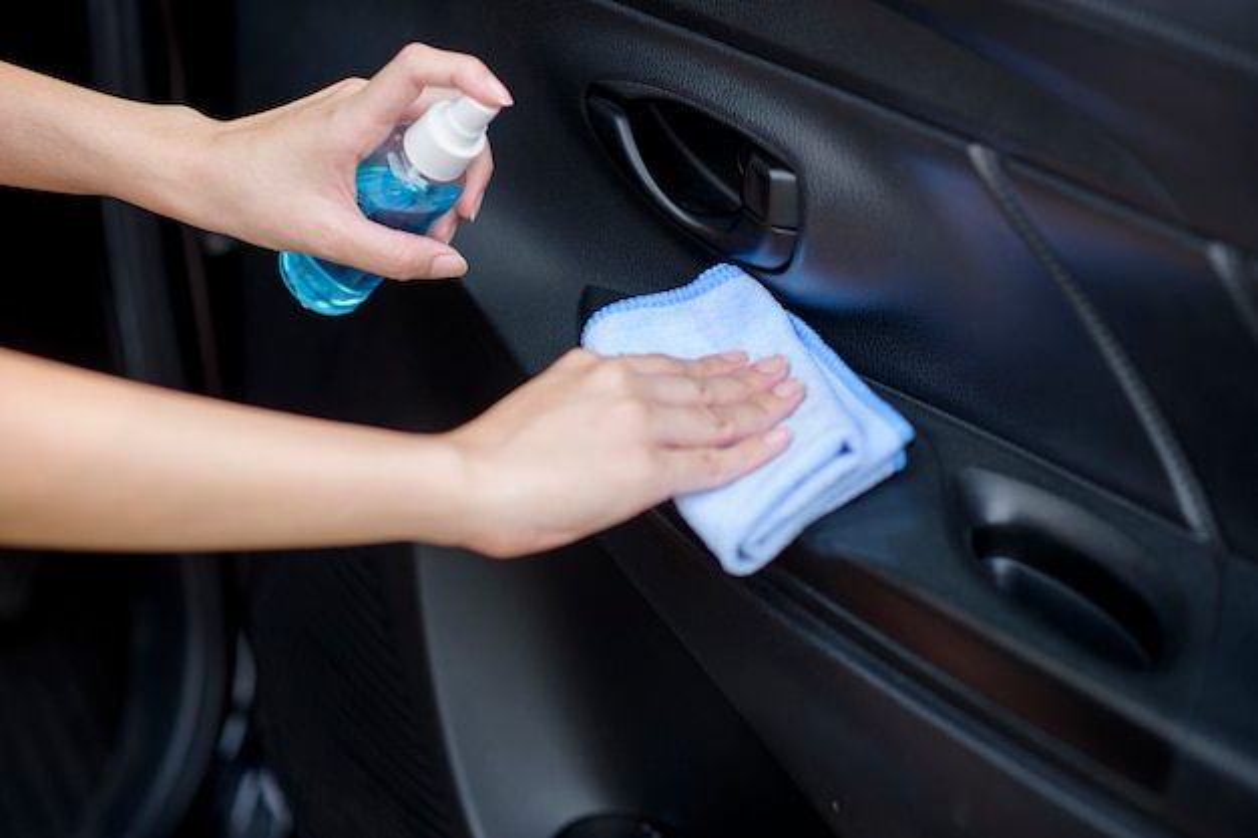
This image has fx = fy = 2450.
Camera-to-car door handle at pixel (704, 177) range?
The camera is 1197mm from the car door handle at pixel (704, 177).
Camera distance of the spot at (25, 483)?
Looks like 933mm.
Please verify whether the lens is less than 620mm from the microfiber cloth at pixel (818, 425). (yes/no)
no
